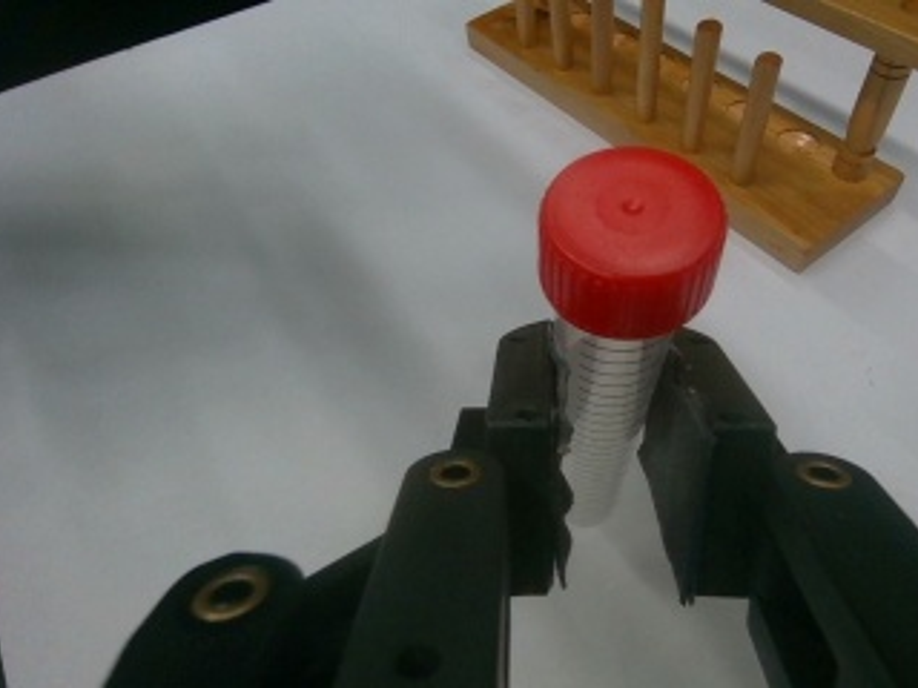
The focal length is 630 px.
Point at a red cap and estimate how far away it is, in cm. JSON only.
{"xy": [632, 219], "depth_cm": 6.1}
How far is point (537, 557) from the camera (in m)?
0.079
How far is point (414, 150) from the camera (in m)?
0.319
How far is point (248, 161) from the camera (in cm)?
32.0
